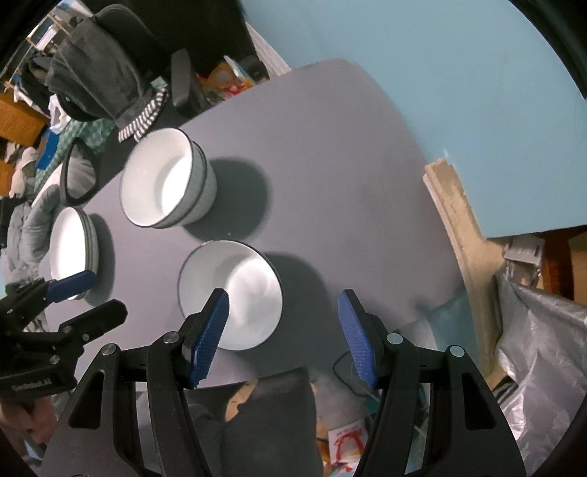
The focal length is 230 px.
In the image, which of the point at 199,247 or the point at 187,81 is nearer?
the point at 199,247

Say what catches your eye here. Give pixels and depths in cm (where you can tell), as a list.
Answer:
- plates [72, 253]
- single bowl [235, 293]: 25.5 cm
- wooden board [458, 205]: 19.0 cm
- plastic bag [542, 348]

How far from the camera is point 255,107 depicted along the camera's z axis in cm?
27.8

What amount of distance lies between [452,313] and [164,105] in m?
0.910

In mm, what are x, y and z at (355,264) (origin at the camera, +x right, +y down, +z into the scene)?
(79, 30, 243)

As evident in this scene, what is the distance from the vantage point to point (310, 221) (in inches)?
10.04

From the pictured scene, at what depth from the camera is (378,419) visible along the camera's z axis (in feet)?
0.149

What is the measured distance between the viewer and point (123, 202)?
0.692 ft

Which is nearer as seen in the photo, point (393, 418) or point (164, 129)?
point (393, 418)

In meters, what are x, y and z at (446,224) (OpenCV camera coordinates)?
(0.184, -0.015, 0.209)

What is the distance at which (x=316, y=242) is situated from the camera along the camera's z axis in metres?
0.252

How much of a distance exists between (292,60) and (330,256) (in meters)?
0.599

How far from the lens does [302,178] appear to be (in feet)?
0.853

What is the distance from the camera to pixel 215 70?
0.687 metres

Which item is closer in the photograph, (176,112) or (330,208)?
(330,208)

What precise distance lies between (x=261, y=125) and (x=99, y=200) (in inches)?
12.95

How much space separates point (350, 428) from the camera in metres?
0.788

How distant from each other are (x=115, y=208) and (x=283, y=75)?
13.70 inches
